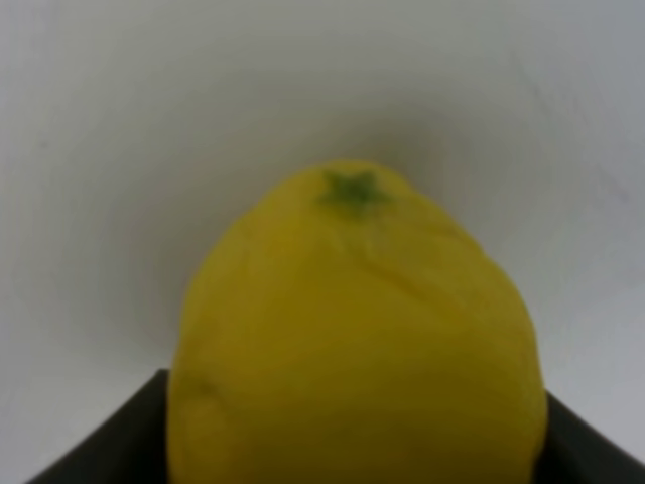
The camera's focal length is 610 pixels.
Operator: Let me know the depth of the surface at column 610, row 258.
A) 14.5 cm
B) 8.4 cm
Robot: A
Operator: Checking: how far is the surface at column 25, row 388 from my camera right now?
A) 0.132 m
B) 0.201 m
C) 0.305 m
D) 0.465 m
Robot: A
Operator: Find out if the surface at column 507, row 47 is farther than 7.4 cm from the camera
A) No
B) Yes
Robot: B
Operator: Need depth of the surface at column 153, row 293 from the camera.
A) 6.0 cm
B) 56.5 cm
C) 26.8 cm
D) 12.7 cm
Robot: D
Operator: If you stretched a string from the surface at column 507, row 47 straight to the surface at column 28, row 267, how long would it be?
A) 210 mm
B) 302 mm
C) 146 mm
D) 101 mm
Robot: D
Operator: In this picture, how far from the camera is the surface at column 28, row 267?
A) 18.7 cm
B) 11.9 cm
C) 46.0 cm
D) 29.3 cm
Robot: B
